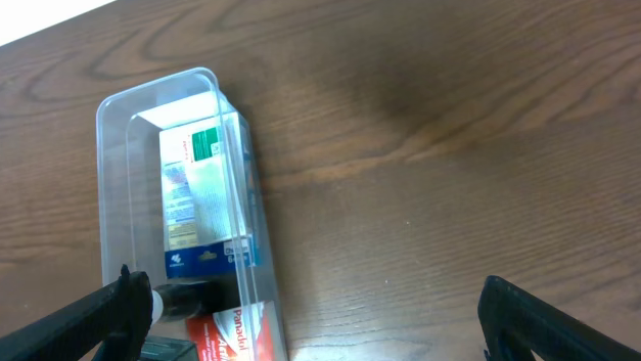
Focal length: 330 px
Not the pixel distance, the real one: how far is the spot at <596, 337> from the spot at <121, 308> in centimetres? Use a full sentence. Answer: As the crow flies, the spot at <596, 337> to the spot at <121, 308> is 10.3 centimetres.
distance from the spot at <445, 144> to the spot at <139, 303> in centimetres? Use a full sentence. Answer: The actual distance between the spot at <445, 144> and the spot at <139, 303> is close to 32.2 centimetres.
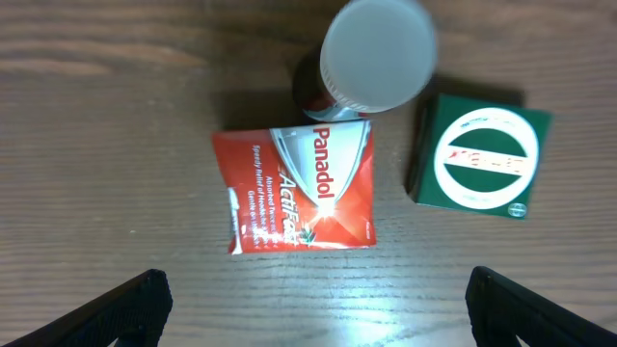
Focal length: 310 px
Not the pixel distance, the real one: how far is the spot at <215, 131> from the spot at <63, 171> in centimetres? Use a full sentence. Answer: As the crow flies, the spot at <215, 131> to the spot at <63, 171> is 10.3 centimetres.
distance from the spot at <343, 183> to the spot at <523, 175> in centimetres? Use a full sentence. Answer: The actual distance between the spot at <343, 183> and the spot at <523, 175> is close to 10.2 centimetres.
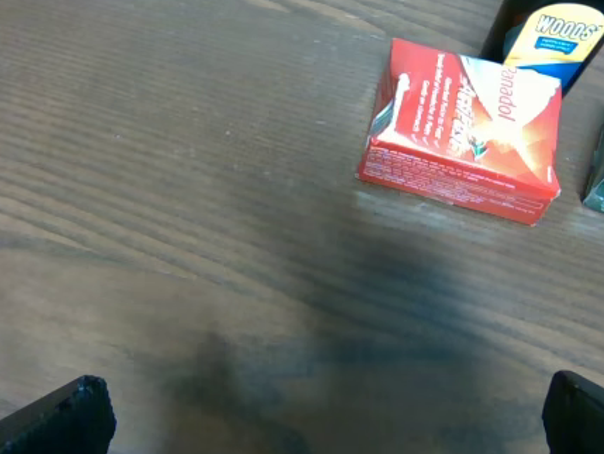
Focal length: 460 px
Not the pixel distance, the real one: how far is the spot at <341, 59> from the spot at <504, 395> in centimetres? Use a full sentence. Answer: As the crow flies, the spot at <341, 59> to the spot at <504, 395> is 19.4 centimetres.
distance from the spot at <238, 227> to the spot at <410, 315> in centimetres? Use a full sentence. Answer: The actual distance between the spot at <238, 227> and the spot at <410, 315> is close to 8.5 centimetres.
